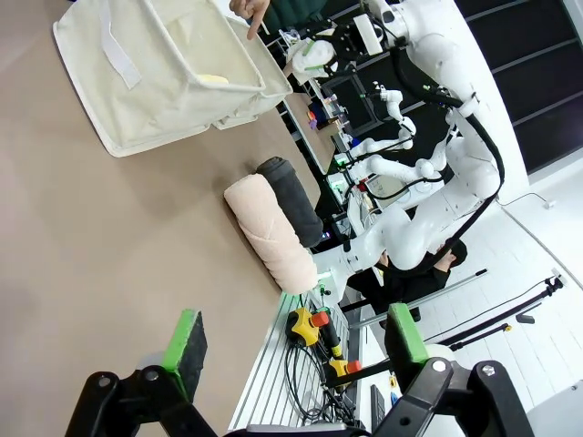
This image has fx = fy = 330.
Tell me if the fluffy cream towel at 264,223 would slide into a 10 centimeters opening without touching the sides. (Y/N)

Y

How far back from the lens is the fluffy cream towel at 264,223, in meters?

0.517 meters

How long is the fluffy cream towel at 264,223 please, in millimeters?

216 millimeters

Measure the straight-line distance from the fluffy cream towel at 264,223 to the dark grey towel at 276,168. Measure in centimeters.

17.8 centimeters

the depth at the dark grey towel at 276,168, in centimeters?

65.7 centimeters

